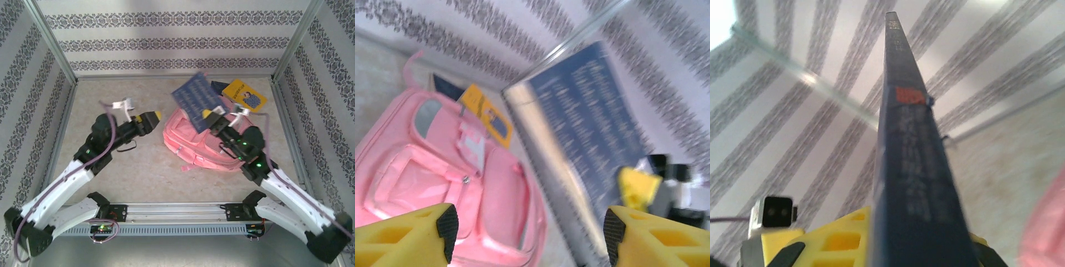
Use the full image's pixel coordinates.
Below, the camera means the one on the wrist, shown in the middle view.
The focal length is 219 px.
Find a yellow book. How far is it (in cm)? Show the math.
Pixel: (486, 114)
Opposite edges: (465, 90), (510, 139)
Size in the image = sqrt((510 - 465)**2 + (139 - 90)**2) = 67 px
True size ~ 21.0 cm
Depth = focal length * true size / size in the image = 219 * 21.0 / 67 = 68.6 cm
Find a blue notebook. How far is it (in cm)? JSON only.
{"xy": [593, 139], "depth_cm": 20.7}
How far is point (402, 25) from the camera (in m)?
0.530
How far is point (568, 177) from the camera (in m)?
0.185
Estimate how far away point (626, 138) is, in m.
0.239
